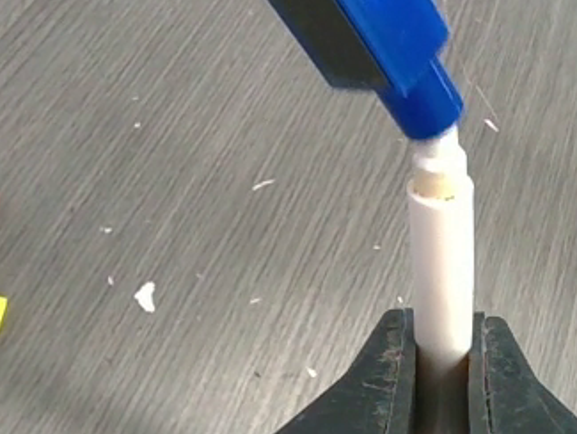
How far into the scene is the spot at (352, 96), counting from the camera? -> It's roughly 34.2 cm from the lens.
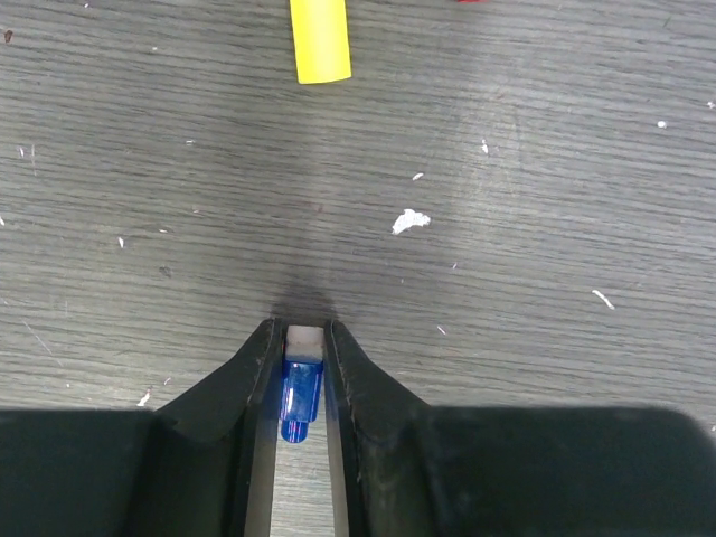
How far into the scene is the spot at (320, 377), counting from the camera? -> It's roughly 14.4 cm from the lens.
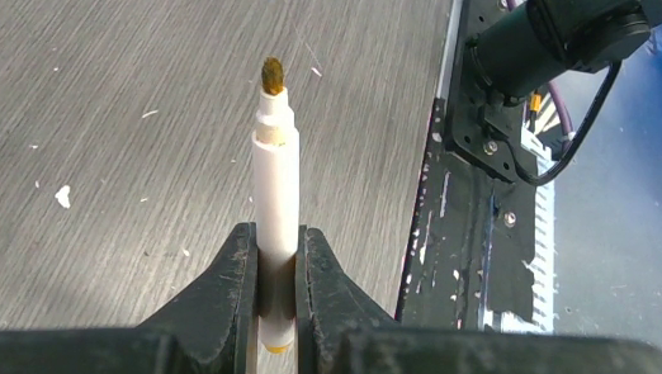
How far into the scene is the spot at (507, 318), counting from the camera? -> It's roughly 37.3 cm from the lens.
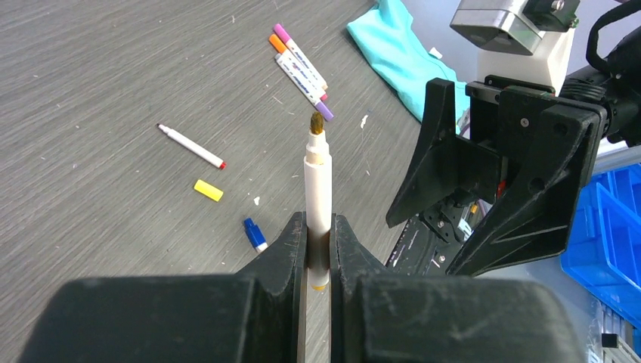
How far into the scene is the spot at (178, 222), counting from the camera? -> It's roughly 34.0 cm from the lens.
